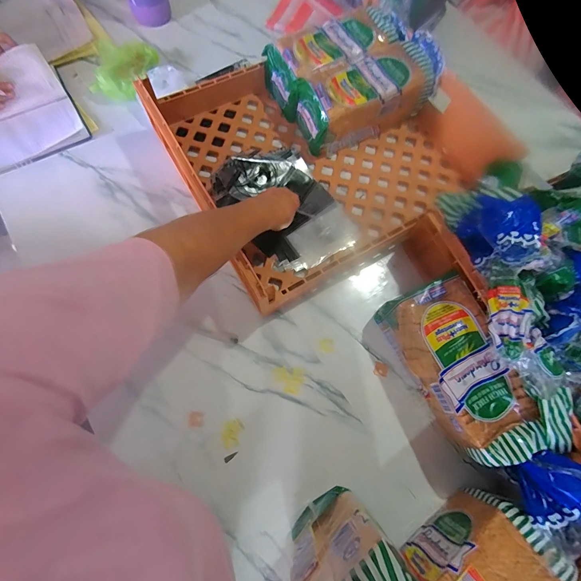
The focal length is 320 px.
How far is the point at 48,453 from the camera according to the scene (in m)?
0.17

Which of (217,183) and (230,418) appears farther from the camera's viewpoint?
(217,183)

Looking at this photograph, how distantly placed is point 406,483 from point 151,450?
1.323 feet

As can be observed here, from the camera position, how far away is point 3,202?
647 mm

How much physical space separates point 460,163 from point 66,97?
88.1 centimetres

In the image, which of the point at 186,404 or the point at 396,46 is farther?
the point at 396,46

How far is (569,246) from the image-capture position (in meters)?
0.51

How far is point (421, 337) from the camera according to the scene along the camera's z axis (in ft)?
1.55

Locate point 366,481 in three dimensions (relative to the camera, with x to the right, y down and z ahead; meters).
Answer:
(0.122, 0.304, 0.505)

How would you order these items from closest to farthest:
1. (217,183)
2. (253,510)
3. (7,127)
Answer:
1. (253,510)
2. (217,183)
3. (7,127)

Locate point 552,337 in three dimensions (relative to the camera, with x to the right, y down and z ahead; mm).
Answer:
(379, 69, 459)

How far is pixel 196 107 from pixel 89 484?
2.351 ft

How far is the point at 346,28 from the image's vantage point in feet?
2.19

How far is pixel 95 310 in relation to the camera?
0.706 feet

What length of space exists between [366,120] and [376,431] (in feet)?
2.00

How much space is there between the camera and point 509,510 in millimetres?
411

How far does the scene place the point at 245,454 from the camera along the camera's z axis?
0.50 metres

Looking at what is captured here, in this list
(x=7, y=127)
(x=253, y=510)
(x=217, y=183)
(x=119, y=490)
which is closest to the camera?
(x=119, y=490)

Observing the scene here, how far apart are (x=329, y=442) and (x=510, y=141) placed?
0.67 meters

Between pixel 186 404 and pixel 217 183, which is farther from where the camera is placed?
pixel 217 183

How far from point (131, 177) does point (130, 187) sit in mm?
23

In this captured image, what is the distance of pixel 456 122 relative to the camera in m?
0.67

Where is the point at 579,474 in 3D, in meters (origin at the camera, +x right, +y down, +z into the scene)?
(0.358, 0.227, 0.392)
